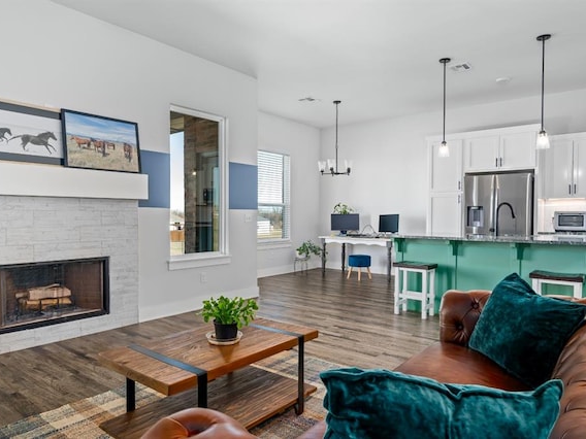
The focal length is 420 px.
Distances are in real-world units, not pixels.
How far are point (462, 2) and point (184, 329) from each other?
13.3ft

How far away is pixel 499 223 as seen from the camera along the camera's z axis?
20.8 feet

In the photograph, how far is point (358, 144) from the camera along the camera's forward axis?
8573 mm

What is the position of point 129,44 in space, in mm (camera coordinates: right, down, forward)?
(-1725, -1844, 4366)

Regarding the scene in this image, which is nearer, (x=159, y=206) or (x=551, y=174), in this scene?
(x=159, y=206)

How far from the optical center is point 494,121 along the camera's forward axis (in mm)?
6936

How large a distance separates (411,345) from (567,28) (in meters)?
3.56

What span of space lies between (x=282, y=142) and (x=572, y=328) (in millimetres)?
6871

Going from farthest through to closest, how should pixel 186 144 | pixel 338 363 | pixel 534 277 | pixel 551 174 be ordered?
pixel 551 174, pixel 186 144, pixel 534 277, pixel 338 363

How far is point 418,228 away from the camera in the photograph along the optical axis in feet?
25.4

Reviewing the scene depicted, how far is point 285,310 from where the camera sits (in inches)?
198

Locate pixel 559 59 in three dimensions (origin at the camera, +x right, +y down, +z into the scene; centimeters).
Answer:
(323, -194, 506)

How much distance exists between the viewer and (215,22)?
13.5ft

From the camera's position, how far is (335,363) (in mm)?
3258

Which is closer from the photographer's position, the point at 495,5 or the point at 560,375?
the point at 560,375

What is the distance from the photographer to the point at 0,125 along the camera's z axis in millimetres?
3400

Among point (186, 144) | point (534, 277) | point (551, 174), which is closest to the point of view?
point (534, 277)

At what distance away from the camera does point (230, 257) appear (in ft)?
18.1

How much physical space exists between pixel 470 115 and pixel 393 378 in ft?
23.8

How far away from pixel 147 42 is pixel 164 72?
347mm

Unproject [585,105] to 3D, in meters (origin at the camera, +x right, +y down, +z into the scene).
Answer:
(4.32, -1.68, 6.16)

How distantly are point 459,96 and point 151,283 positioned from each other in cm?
537

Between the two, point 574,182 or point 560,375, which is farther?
point 574,182
